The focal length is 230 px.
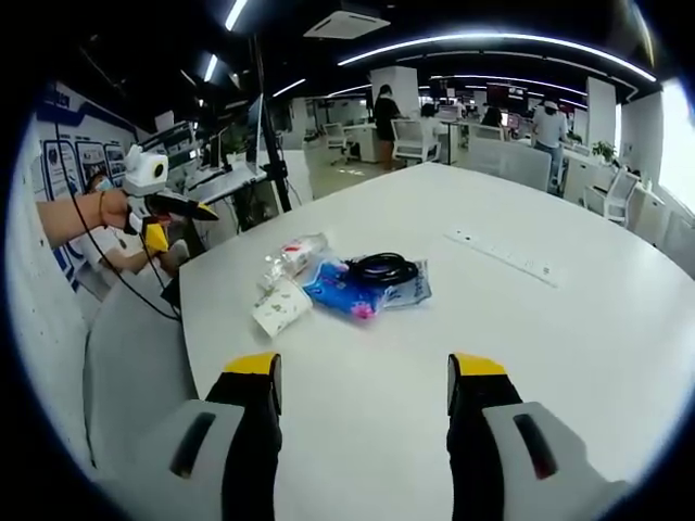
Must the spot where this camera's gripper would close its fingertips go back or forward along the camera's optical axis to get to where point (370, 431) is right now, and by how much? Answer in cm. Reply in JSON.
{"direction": "forward", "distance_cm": 6.9}

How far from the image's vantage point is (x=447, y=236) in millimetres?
501

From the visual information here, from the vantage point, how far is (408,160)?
9.092 feet

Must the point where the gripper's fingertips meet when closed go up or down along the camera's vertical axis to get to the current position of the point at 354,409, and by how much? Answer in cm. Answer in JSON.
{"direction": "down", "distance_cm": 12.8}

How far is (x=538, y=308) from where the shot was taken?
291 millimetres

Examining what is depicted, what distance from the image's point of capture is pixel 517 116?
6.999 ft

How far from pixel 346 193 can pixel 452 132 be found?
11.156 feet

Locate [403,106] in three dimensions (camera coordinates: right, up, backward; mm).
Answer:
(1009, 3354, -4450)

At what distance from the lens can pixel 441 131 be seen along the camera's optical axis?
3028mm

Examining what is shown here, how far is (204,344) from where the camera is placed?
30.6cm

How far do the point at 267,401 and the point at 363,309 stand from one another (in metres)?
0.258

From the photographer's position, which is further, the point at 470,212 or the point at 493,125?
the point at 493,125

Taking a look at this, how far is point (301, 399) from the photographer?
0.235 m

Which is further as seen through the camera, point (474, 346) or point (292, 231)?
point (292, 231)

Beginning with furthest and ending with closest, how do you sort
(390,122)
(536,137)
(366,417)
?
(390,122), (536,137), (366,417)

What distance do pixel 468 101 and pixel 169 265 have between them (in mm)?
4333

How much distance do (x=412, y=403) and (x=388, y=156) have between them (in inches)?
153.45

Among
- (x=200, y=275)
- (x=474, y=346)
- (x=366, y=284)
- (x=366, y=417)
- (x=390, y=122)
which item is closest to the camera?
(x=366, y=417)

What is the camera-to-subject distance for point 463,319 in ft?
1.017

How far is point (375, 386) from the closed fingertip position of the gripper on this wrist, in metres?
0.160

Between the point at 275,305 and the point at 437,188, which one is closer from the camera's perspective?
the point at 275,305

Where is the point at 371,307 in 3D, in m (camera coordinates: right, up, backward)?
(0.018, -0.079, -0.324)

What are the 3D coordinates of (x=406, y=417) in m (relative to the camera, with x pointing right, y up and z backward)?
(0.053, -0.186, -0.206)

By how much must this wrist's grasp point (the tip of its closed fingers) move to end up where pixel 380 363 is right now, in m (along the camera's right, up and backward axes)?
(0.016, -0.088, -0.145)

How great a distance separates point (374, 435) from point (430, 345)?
143 mm

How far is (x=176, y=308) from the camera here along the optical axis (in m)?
0.376

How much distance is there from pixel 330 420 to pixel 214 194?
0.641m
